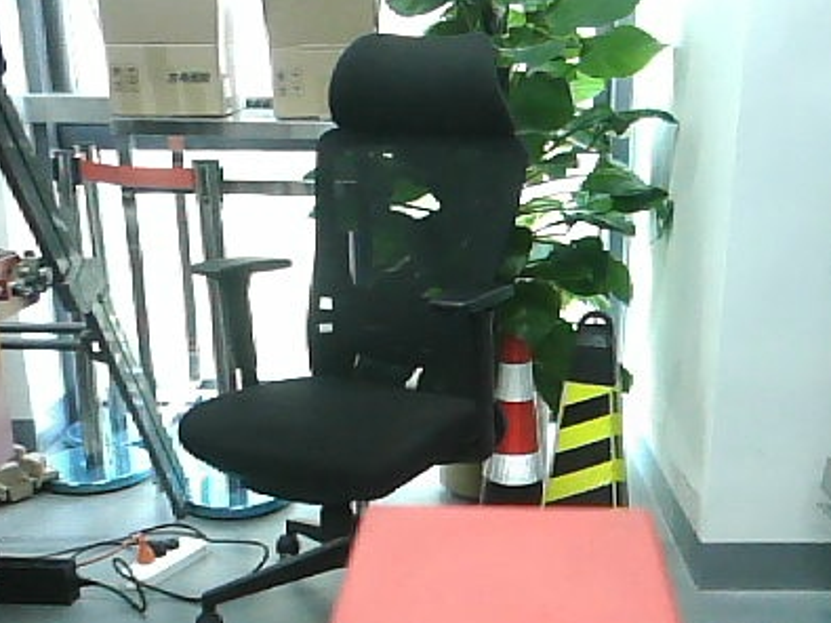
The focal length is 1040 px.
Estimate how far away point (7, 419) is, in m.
1.837
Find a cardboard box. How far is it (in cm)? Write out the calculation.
Pixel: (163, 26)
Edge pixels: (108, 55), (225, 42)
Apparent size = sqrt((225 - 108)^2 + (55 - 42)^2) = 118 px
Real size ≈ 27.3 cm
Depth = focal length * real size / apparent size = 1040 * 27.3 / 118 = 240.6 cm
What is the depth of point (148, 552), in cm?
237.8
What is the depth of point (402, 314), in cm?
220.5
